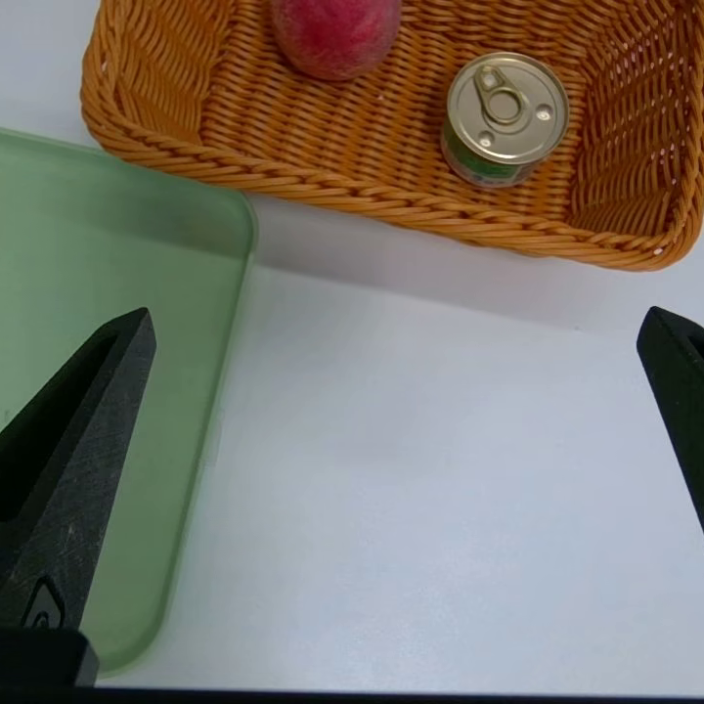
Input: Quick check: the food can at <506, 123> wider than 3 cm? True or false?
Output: True
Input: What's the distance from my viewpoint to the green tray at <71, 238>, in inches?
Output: Its depth is about 14.0 in.
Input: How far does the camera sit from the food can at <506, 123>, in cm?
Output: The camera is 34.0 cm from the food can at <506, 123>.
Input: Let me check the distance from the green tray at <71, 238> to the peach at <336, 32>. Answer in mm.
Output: Close to 181 mm.
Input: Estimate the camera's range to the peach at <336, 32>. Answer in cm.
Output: About 32.1 cm.
